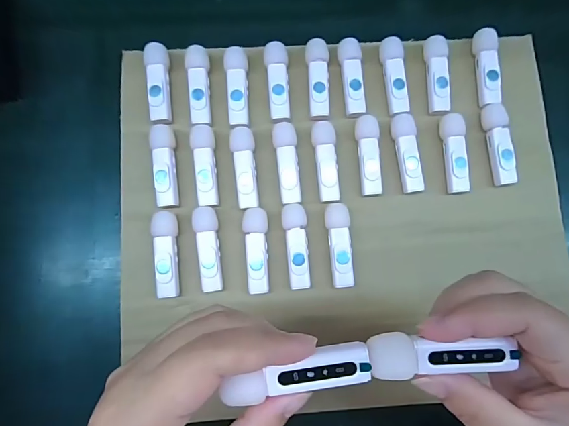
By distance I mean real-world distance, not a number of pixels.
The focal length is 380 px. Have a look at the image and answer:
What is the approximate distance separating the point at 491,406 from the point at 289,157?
21.0 centimetres

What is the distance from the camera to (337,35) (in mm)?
318

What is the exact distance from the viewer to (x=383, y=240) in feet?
1.001

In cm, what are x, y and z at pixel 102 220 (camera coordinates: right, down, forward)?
(-14.5, 0.6, 30.9)

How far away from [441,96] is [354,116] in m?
0.073

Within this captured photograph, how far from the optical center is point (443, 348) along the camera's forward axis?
162 millimetres

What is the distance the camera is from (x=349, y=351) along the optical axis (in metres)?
0.160

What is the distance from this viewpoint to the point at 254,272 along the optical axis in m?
0.287

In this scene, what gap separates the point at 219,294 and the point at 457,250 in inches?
7.56

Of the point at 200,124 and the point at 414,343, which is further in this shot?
the point at 200,124

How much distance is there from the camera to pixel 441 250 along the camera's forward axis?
0.994 ft

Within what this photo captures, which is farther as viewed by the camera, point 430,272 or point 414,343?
point 430,272

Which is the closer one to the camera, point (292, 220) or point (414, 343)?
point (414, 343)

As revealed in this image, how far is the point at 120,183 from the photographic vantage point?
30.9 centimetres

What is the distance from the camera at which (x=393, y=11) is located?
12.92 inches

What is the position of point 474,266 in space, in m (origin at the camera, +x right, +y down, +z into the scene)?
(0.150, 0.042, 0.296)

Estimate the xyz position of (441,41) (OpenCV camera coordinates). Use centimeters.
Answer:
(12.9, -14.0, 31.2)

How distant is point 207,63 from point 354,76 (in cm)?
11.9

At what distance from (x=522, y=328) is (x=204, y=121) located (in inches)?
9.96

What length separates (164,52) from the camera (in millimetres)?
310
